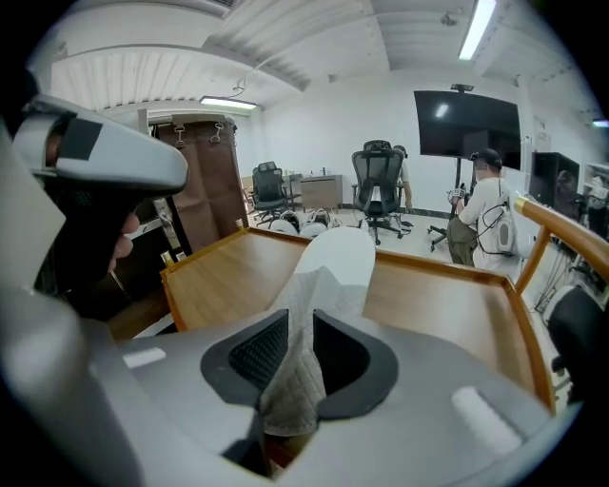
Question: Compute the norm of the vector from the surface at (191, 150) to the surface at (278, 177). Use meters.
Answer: 2.24

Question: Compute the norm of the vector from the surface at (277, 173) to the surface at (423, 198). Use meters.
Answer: 2.69

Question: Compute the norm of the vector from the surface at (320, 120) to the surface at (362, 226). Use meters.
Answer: 2.80

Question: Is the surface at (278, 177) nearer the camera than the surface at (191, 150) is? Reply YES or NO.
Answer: NO.

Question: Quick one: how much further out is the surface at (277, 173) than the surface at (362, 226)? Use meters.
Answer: 1.29

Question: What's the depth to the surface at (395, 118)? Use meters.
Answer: 1.81

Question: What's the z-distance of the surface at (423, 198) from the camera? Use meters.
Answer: 2.09

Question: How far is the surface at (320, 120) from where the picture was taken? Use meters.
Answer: 2.51

